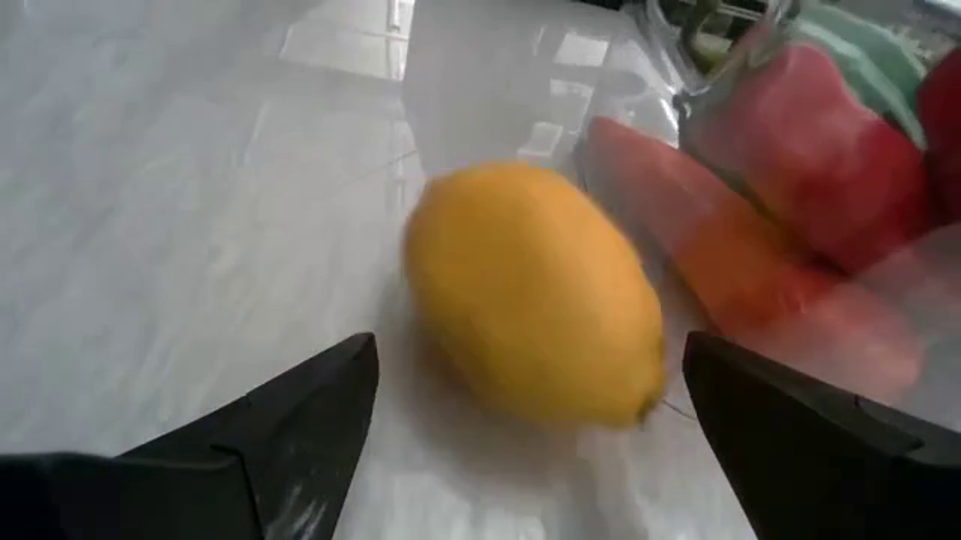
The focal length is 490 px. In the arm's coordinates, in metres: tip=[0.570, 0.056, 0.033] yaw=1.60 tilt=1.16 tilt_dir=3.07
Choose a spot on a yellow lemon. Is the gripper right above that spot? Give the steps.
Yellow lemon: at (533, 293)
Going straight down, the gripper lands at: (529, 356)
Error right in the image: about -0.002 m
Error up in the image: about 0.009 m
Image right, in the arm's axes = (cos(yaw), sin(yaw)) = (cos(1.60), sin(1.60)) = (-0.029, 1.000)
Image up, in the arm's axes = (-sin(yaw), cos(yaw)) = (-1.000, -0.029)
Move = error right * image right + error up * image up = -0.002 * (-0.029, 1.000) + 0.009 * (-1.000, -0.029) = (-0.009, -0.002) m
New position = tip + move = (0.570, 0.056) + (-0.009, -0.002) = (0.561, 0.054) m
Distance to move = sqrt((-0.009)^2 + (-0.002)^2) = 0.009 m
Lined up (within 0.02 m)? 0.009 < 0.02, so yes
